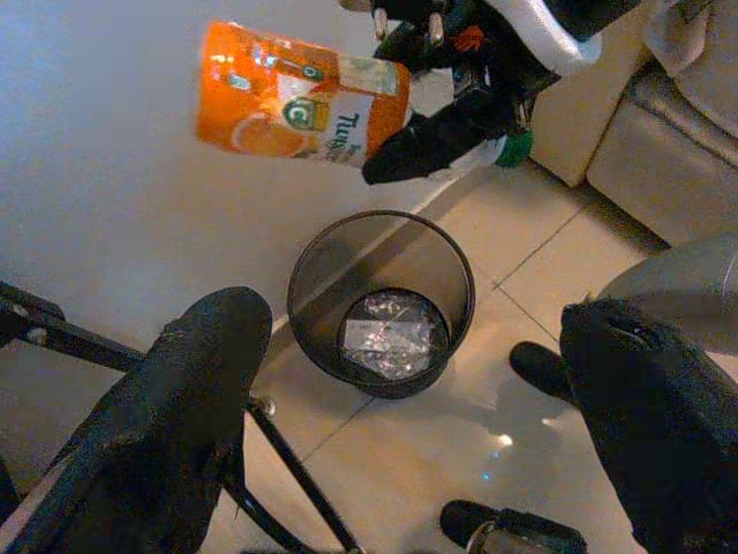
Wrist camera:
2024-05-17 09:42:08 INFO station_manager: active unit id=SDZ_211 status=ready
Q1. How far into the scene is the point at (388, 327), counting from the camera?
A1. 0.840 meters

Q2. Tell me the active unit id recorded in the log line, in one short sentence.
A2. The active unit id is SDZ_211.

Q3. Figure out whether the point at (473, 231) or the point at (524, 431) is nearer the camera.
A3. the point at (524, 431)

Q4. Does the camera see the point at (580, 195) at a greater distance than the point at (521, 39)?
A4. yep

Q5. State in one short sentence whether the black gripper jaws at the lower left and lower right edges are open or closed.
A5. The gripper is open, with its two jaws wide apart.

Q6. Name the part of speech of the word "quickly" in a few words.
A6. It is an adverb

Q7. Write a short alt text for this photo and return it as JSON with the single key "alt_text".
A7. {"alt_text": "Robot view looking down at a round dark bin on a tiled floor, with an orange-labelled container held by a black robotic hand near a pale wall."}

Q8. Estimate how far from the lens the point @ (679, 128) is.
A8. 0.672 meters

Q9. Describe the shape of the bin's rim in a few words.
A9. Round, like a circle

